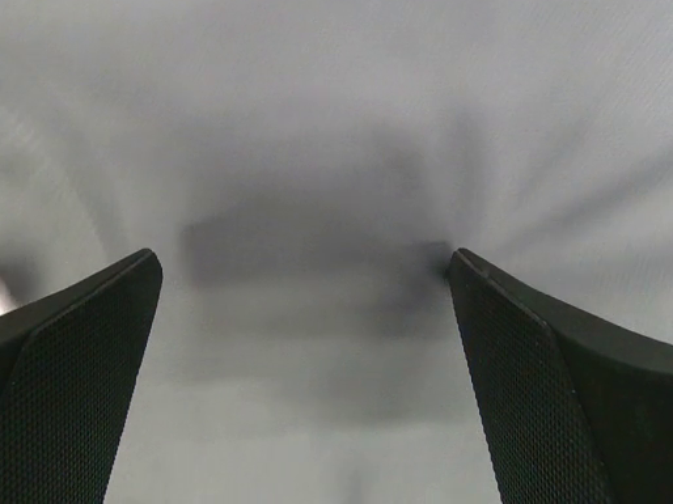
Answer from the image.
[request] is the cloth @ (507, 46) on the gripper's right side
Return JSON.
[reply] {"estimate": true}
[request] How far into the scene is the cloth @ (507, 46), counting from the camera in millimetres? Return JSON.
[reply] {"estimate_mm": 137}
